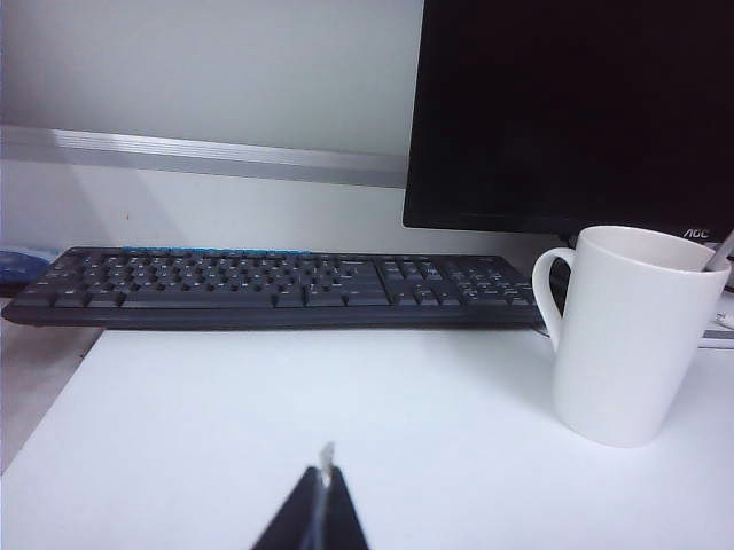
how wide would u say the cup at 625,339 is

Approx. 10.4 centimetres

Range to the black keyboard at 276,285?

Approx. 44.5 centimetres

